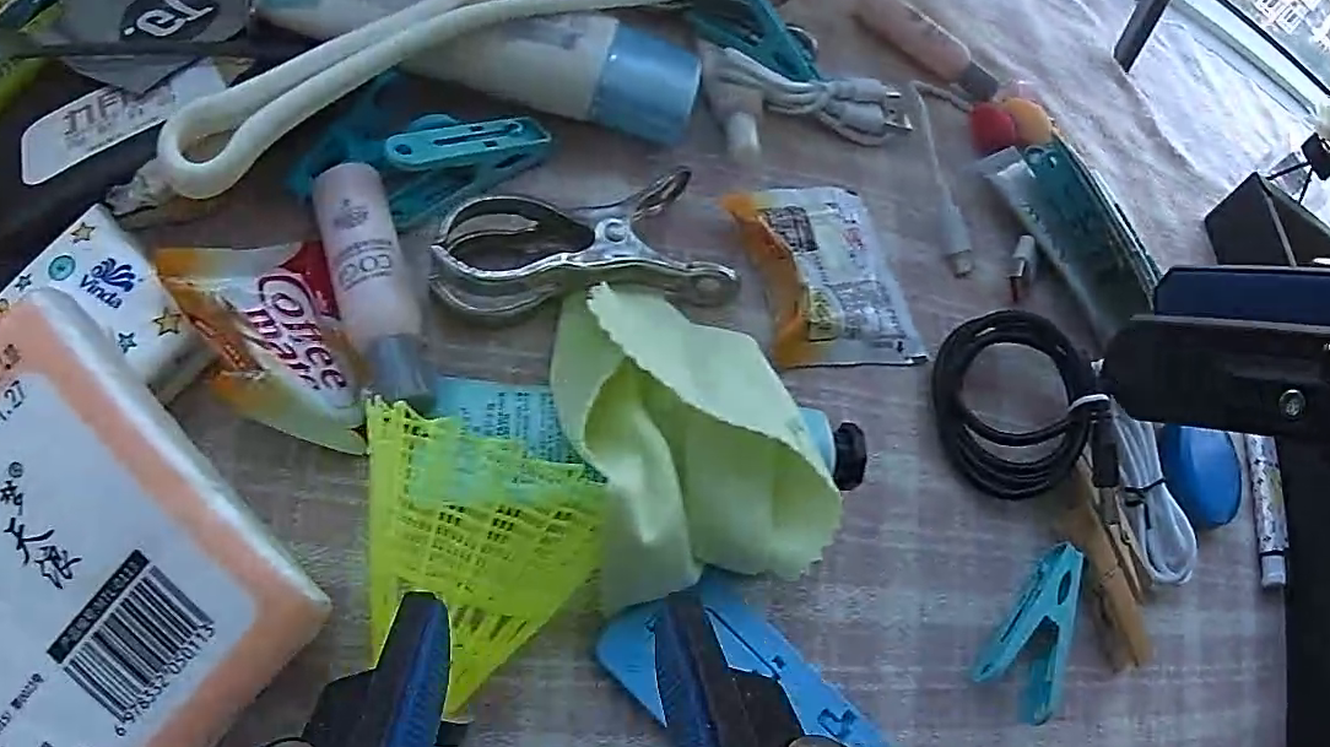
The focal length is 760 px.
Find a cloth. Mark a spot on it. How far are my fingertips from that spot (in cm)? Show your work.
Where the fingertips would meet: at (554, 609), depth ≈ 13.1 cm
Cloth: at (677, 411), depth ≈ 15.3 cm
Ahead = object depth − fingertip depth = 15.3 − 13.1 = 2.2 cm
Right of the fingertips ≈ 2.5 cm
Down from the fingertips ≈ -3.5 cm
Straight-line distance = √(ahead² + right² + down²) = √(2.2² + 2.5² + (-3.5)²) = 4.8 cm
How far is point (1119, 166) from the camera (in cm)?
27.7
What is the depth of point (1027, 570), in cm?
19.3
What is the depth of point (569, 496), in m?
0.138
